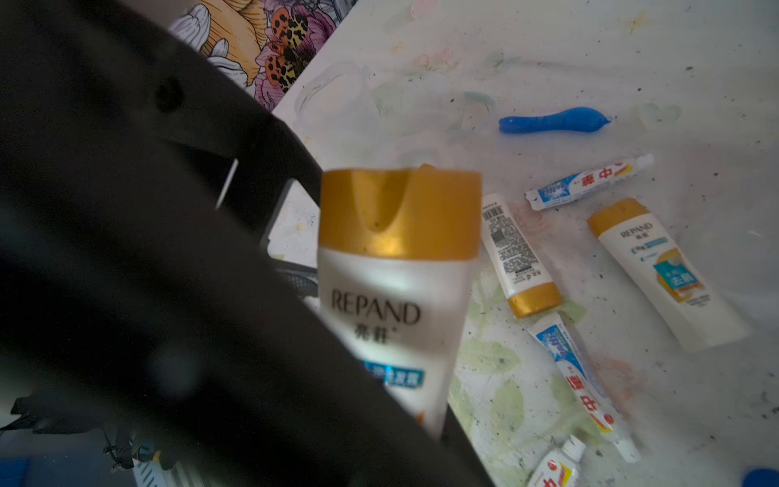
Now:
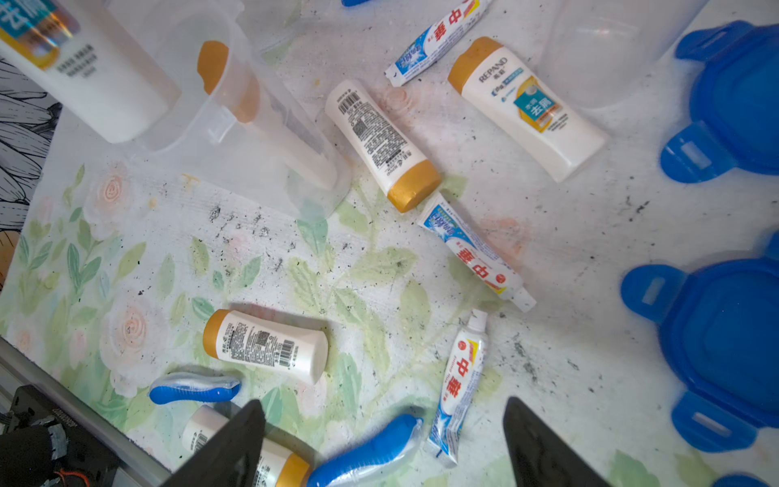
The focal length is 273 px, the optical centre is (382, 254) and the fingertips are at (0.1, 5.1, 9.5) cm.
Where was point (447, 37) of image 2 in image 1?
[593, 186]
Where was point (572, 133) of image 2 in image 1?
[712, 314]
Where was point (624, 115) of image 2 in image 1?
[769, 310]
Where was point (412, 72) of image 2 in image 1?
[552, 203]
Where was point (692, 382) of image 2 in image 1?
out of view
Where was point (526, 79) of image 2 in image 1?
[669, 249]
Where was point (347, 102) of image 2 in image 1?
[491, 212]
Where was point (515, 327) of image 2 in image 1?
[611, 471]
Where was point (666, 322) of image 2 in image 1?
out of view
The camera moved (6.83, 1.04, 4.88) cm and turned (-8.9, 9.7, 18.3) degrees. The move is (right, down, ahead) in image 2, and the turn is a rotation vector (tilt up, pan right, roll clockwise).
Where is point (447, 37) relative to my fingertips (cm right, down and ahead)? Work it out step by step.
In image 1: (593, 186)
Lens distortion: small, but non-square pixels can throw off triangulation
Depth by eye ≈ 22.5 cm
Right of the camera ≈ 5.4 cm
Down from the camera ≈ -16.7 cm
Offset = (right, down, depth) - fingertips = (5.4, -16.7, 22.5) - (0.1, 5.1, 9.5) = (5.3, -21.8, 13.0) cm
Is that point where the fingertips would close? no
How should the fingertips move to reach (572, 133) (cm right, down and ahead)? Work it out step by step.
In image 1: (712, 314)
Lens distortion: small, but non-square pixels can throw off triangulation
Depth by eye ≈ 17.4 cm
Right of the camera ≈ 12.2 cm
Down from the camera ≈ -7.2 cm
Offset = (right, down, depth) - fingertips = (12.2, -7.2, 17.4) - (0.1, 5.1, 9.5) = (12.1, -12.3, 7.9) cm
Is that point where the fingertips would close? no
